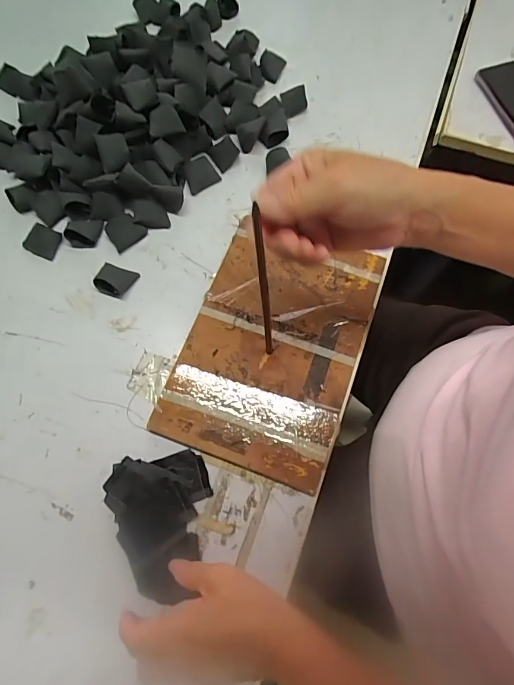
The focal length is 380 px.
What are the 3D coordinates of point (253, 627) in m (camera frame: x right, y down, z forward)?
(-0.003, 0.191, 0.256)

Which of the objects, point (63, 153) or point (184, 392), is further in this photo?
point (63, 153)

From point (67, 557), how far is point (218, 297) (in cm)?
29.4

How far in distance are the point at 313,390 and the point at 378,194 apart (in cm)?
20.9

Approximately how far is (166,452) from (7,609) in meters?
0.191

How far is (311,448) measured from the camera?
0.370 meters

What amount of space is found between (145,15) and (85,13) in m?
0.353

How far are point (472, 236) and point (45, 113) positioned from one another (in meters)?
0.510

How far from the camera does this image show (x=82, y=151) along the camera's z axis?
47.0 cm

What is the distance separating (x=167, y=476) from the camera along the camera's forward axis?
0.360 meters

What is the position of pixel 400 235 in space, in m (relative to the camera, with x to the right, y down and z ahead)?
(0.098, -0.073, 0.260)

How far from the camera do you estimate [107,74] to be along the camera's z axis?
1.642 feet

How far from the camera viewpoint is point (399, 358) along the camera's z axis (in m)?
0.468

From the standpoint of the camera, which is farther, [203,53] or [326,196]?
[203,53]

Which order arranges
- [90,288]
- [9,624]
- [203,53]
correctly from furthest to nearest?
1. [203,53]
2. [90,288]
3. [9,624]

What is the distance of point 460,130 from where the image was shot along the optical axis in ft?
1.687

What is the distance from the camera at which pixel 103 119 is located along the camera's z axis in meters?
0.459

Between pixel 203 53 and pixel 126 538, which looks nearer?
pixel 126 538

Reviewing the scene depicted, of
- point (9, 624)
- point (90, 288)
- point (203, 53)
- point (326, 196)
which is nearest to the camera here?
point (326, 196)

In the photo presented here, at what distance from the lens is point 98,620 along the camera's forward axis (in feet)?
1.091

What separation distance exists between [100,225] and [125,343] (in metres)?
0.156

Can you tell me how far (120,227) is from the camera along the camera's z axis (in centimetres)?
45.5

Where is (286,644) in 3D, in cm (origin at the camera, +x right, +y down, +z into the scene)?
(2.0, 19.8, 25.0)
